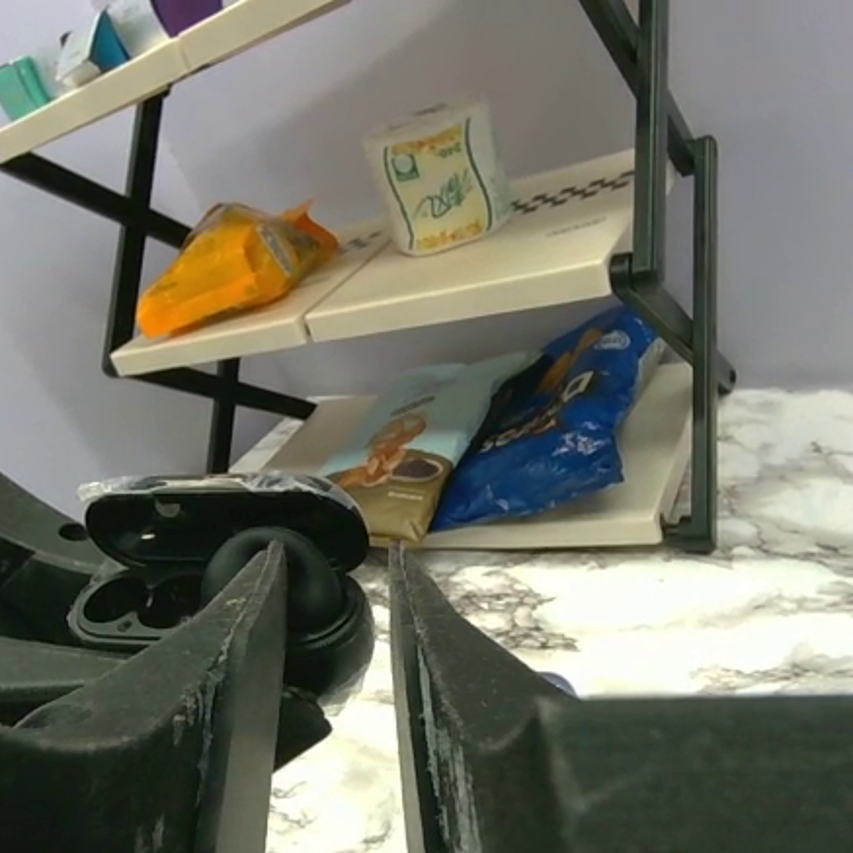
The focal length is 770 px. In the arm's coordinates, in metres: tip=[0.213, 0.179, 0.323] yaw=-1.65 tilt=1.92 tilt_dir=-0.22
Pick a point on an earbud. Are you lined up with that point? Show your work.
Earbud: pixel (328, 609)
Spot straight below the gripper: (344, 592)
Gap right in the image ≈ -0.004 m
Gap up in the image ≈ -0.002 m
Image right, in the arm's axes = (cos(yaw), sin(yaw)) = (cos(-1.65), sin(-1.65)) = (-0.079, -0.997)
Image up, in the arm's axes = (-sin(yaw), cos(yaw)) = (0.997, -0.079)
Move = gap right × image right + gap up × image up = -0.004 × (-0.079, -0.997) + (-0.002) × (0.997, -0.079) = (-0.002, 0.004) m
New position = tip + move = (0.213, 0.179) + (-0.002, 0.004) = (0.211, 0.183) m
Length of the move = √((-0.002)² + 0.004²) = 0.004 m
Lined up (within 0.02 m)? 0.004 < 0.02, so yes
